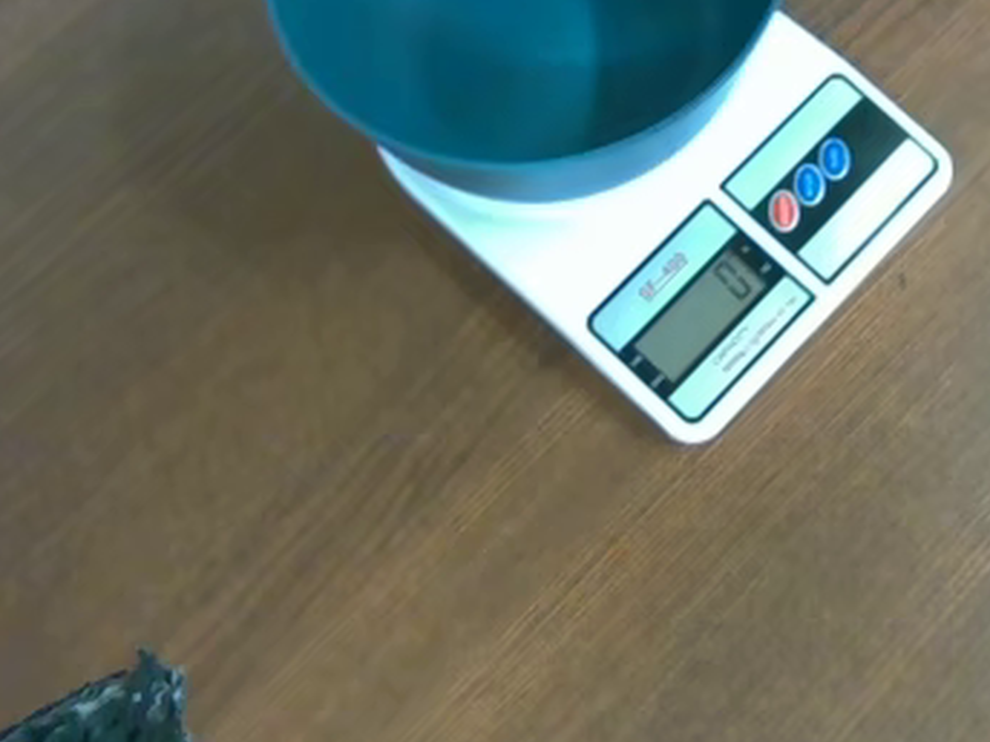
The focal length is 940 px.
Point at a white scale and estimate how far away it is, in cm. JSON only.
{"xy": [692, 268], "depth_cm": 34.8}
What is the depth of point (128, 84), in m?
0.406
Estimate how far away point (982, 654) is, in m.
0.329
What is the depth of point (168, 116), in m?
0.401
